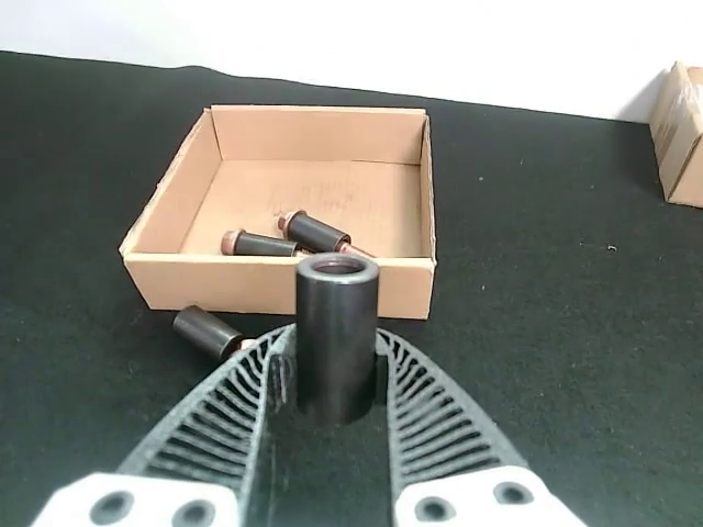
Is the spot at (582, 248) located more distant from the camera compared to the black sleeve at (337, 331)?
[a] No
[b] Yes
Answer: b
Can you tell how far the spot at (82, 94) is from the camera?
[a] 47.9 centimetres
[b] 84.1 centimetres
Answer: a
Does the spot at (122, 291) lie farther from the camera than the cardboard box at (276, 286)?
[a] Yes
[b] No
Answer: a
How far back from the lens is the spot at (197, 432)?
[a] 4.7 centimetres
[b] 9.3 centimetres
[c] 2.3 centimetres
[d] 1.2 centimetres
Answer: b
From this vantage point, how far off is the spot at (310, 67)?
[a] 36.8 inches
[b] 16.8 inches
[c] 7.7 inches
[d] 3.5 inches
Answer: b
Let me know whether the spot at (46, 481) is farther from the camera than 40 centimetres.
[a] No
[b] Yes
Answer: a
